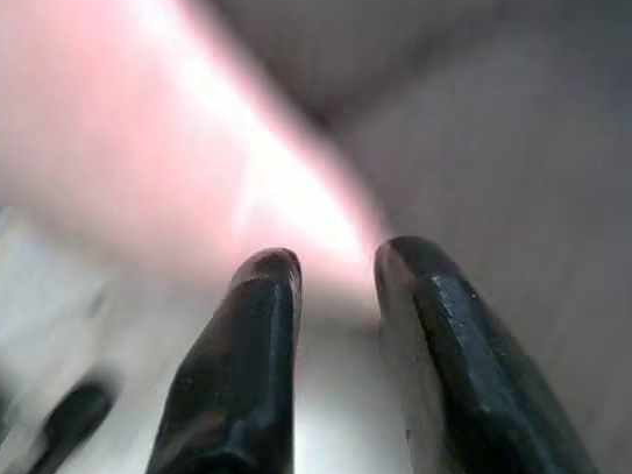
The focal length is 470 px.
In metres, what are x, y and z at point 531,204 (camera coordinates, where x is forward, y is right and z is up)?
(0.324, 0.148, 0.023)

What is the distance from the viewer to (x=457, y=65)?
14.80 inches

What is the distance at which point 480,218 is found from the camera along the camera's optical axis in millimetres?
329

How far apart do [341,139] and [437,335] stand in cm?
32.0

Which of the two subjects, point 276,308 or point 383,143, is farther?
point 383,143

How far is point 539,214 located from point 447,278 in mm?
278

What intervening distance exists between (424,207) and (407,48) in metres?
0.128

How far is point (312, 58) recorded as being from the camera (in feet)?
1.086

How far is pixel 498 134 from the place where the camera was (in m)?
0.346

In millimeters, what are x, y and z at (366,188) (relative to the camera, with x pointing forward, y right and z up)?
(358, 38, 37)

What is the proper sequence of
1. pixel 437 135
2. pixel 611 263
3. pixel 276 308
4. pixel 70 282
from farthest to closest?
pixel 70 282 → pixel 437 135 → pixel 611 263 → pixel 276 308

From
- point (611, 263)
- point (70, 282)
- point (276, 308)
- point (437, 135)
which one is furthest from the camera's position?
point (70, 282)

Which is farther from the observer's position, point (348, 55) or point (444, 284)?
point (348, 55)

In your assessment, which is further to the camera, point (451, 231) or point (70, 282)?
point (70, 282)

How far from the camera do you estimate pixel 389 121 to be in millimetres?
366

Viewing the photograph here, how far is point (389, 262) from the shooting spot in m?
0.089

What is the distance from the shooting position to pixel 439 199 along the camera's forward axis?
0.340 metres

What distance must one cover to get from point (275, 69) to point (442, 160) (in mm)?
139

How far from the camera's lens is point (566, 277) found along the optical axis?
1.004 feet

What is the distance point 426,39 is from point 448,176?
0.381ft

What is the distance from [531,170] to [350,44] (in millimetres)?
156

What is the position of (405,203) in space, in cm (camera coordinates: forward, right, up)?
(34.7, 6.6, 2.5)

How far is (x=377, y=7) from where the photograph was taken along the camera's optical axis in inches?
13.10
